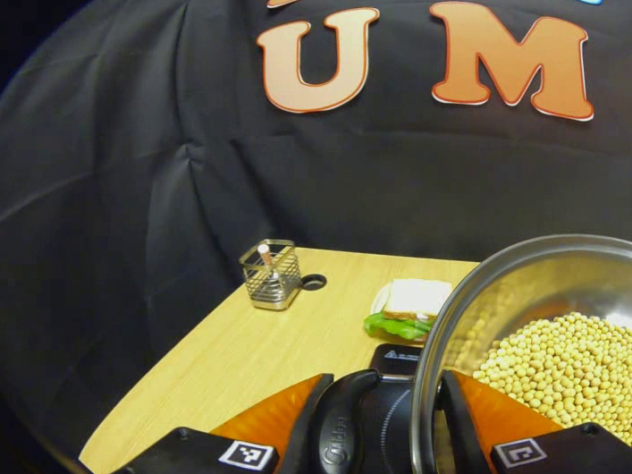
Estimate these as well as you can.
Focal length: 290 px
[request] does the camera sit more than 80 centimetres from the sandwich at [411, 306]
[reply] nope
[request] Compare the depth of the point at [456, 181] and the cooktop at [393, 359]; which is closer to the camera?
[reply] The cooktop at [393, 359], it seems.
[request] Compare the depth of the point at [255, 48] and the point at [464, 153]; which is closer to the camera?
[reply] Closer: the point at [464, 153]
[request] The point at [393, 106] is how far from the camera?
[reply] The camera is 48.9 centimetres from the point at [393, 106].
[request] Tell me the distance between the camera and the point at [437, 326].
[reply] 11.9 centimetres or so.
[request] Of the point at [153, 165] and the point at [543, 214], which lies nearer to the camera?
[reply] The point at [543, 214], by the look of it.
